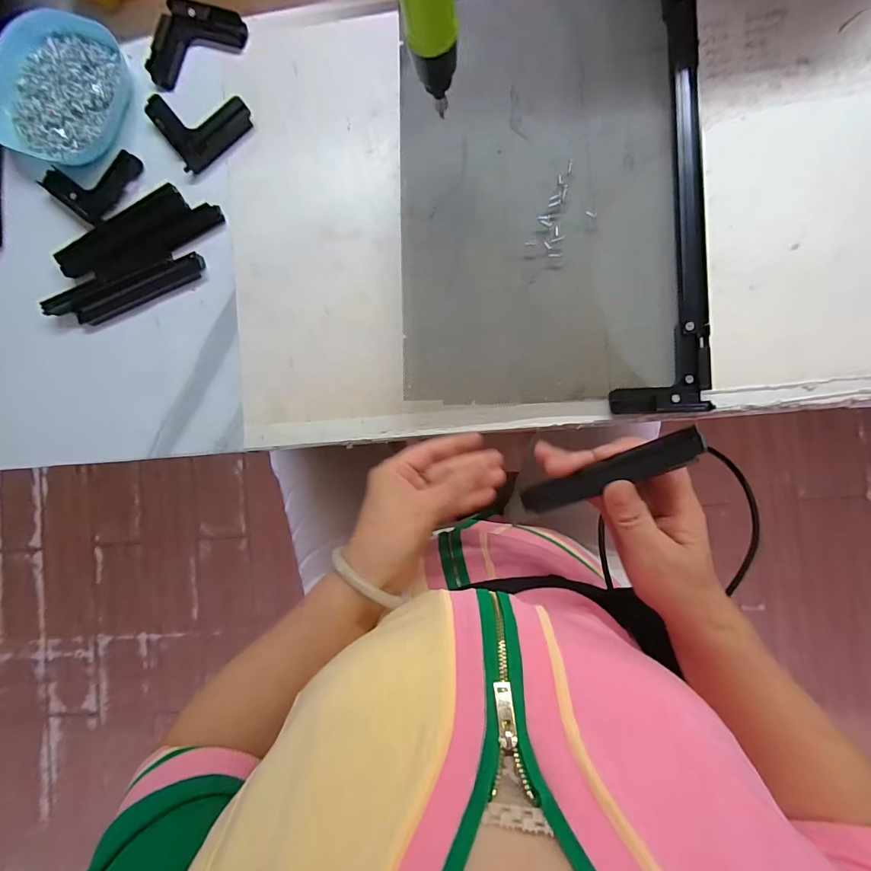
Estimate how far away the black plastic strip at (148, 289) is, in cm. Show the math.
Endpoints: (76, 317), (204, 260)
Actual size ≈ 12.6 cm
Size in the image = √((204 − 76)² + (317 − 260)²) = 140 px
Focal length ≈ 430 px
Distance from the camera = focal length × actual size / size in the image = 430 × 12.6 / 140 = 38.7 cm
